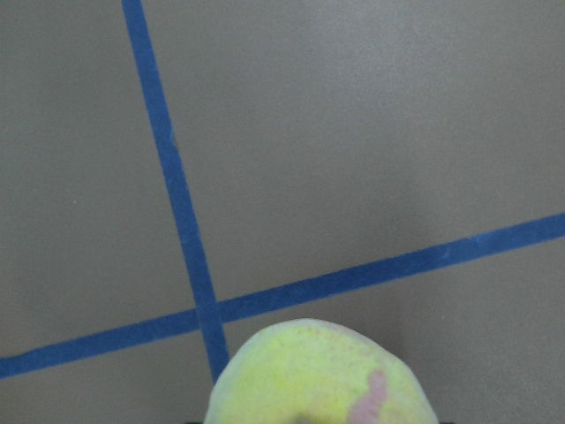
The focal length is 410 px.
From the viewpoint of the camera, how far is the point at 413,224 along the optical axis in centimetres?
18.4

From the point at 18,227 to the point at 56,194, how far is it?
2.6 cm

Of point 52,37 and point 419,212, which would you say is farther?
point 52,37

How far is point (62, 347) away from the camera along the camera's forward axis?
194 millimetres

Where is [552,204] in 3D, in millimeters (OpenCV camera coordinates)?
(119, -3, 179)

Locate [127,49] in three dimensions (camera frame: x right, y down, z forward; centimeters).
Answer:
(-7.8, -8.2, 20.6)

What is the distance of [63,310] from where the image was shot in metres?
0.196

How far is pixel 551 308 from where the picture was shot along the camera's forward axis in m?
0.175

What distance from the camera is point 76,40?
0.209m

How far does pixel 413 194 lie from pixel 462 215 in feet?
0.075

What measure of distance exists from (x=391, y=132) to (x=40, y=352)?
197 mm

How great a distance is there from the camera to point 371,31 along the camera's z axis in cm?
19.4

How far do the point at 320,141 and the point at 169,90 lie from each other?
0.261 feet

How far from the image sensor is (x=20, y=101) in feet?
0.684

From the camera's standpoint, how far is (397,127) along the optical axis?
189 mm

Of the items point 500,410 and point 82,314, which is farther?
point 82,314

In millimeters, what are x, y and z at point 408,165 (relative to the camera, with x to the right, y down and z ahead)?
(57, -21, 186)

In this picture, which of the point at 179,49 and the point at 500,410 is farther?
the point at 179,49

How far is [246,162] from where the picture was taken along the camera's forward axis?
0.637 feet

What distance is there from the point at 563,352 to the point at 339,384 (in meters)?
0.106

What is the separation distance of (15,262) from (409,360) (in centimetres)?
19.3
